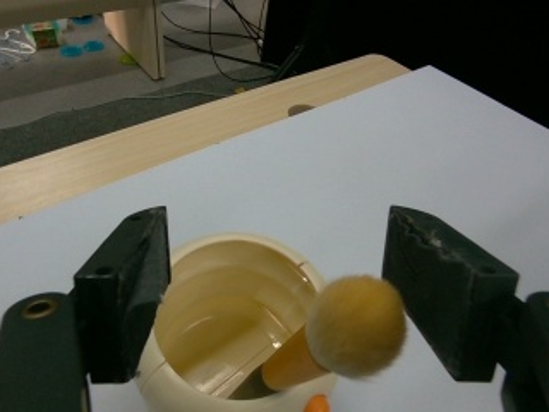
point-to-point distance the point at (x=513, y=212)–the point at (x=100, y=96) (centimetres): 159.1
the point at (x=278, y=54) distance to camera (centimetres): 153.1
true distance the point at (x=443, y=155) to the point at (x=151, y=139) (centimetres): 33.8
the point at (x=500, y=284) observed depth (centimetres): 6.9
the point at (x=151, y=139) vs the point at (x=100, y=96) nearer: point at (x=151, y=139)
camera-to-point at (x=520, y=155) distance (centimetres): 46.6
